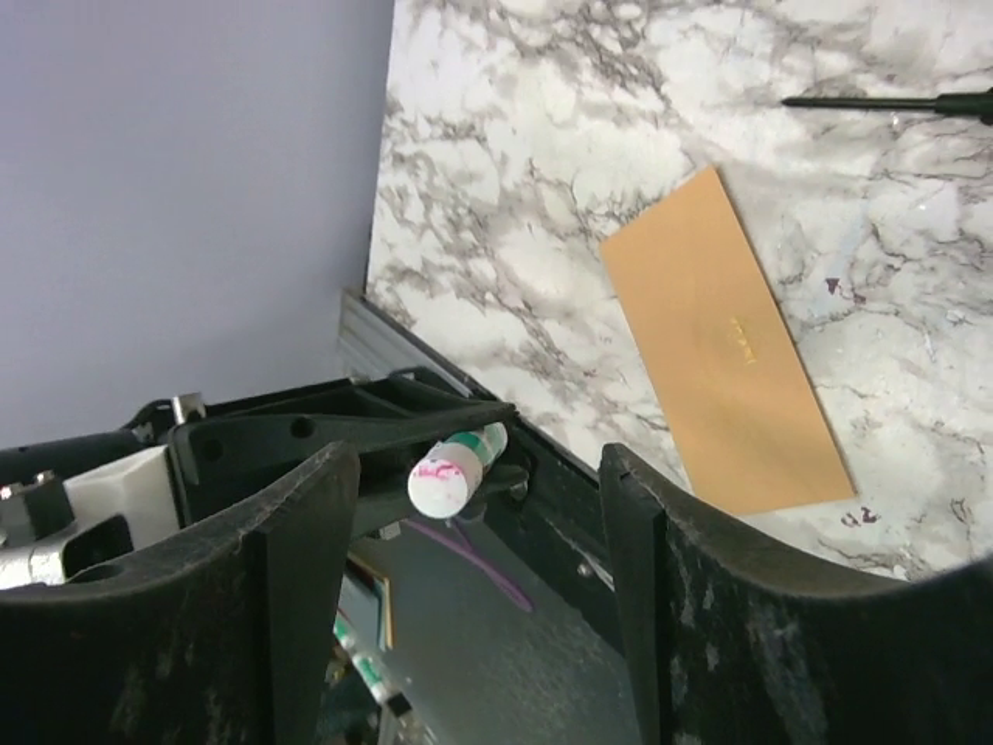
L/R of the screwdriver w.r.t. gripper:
right
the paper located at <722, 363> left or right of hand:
right
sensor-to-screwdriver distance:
285 mm
